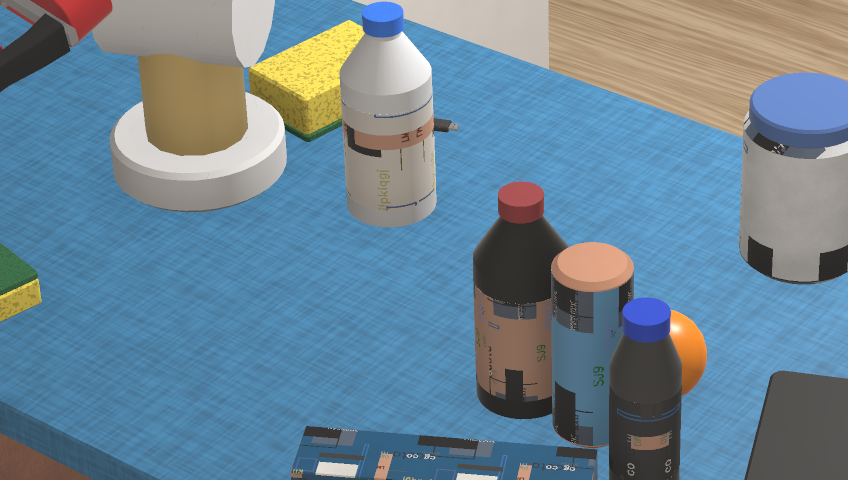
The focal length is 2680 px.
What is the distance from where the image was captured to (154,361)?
186.5 centimetres

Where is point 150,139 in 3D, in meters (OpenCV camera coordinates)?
(-0.208, -0.076, 2.036)

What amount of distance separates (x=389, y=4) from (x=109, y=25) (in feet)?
0.678

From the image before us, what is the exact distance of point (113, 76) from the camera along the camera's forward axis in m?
2.192

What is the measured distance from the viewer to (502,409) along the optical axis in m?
1.797

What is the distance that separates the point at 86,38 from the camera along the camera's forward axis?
7.369 ft

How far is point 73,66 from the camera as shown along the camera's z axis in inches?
86.94

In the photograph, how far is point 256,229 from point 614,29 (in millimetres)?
1661

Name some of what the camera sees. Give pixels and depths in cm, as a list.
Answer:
- bottle [388,123]: 194.4 cm

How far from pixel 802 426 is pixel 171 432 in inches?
16.55

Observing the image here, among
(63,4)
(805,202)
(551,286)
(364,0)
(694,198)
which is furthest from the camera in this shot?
(364,0)

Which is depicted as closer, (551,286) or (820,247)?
(551,286)

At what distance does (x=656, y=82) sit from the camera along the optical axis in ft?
11.396

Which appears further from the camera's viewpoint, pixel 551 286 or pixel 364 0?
pixel 364 0

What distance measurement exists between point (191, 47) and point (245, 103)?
0.097 metres

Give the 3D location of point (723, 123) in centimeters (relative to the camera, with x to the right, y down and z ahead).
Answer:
(37.9, -14.7, 338.5)

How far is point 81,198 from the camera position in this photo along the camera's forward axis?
2042 mm

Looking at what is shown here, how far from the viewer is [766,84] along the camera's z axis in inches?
74.60
